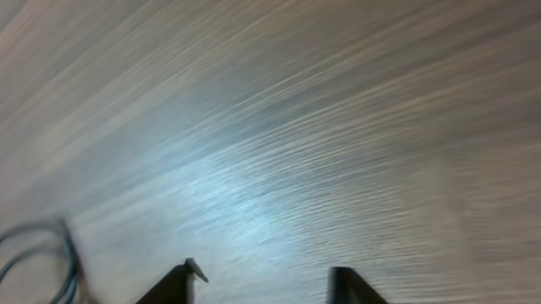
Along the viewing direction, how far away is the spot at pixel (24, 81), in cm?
39.2 centimeters.
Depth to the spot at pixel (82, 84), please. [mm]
340 millimeters.
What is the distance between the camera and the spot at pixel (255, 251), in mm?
249 millimeters.
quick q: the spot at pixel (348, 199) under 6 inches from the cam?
No.
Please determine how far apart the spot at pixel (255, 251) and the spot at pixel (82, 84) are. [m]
0.224 meters.
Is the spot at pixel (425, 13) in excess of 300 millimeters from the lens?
No.
